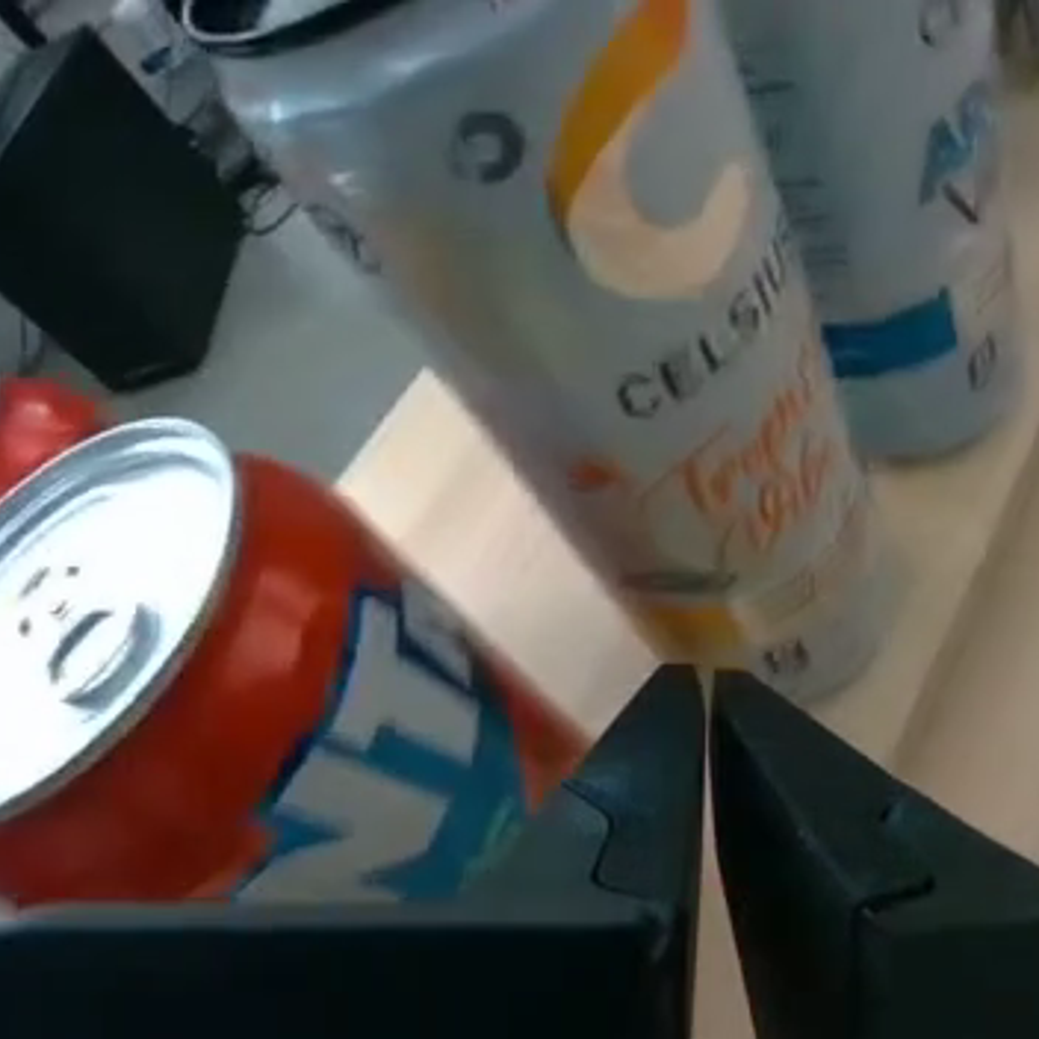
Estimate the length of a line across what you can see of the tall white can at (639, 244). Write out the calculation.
Actual size ~ 5.1 cm
Edges: (459, 390), (765, 144)
Apparent size = sqrt((765 - 459)**2 + (390 - 144)**2) = 393 px
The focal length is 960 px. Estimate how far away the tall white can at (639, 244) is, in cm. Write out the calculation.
Distance = focal length * actual size / apparent size = 960 * 5.1 / 393 = 12.5 cm
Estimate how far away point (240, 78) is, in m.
0.097
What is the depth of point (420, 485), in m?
0.295
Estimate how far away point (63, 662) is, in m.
0.106
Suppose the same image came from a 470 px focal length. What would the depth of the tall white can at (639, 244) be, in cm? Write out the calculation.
Distance = focal length * actual size / apparent size = 470 * 5.1 / 393 = 6.1 cm
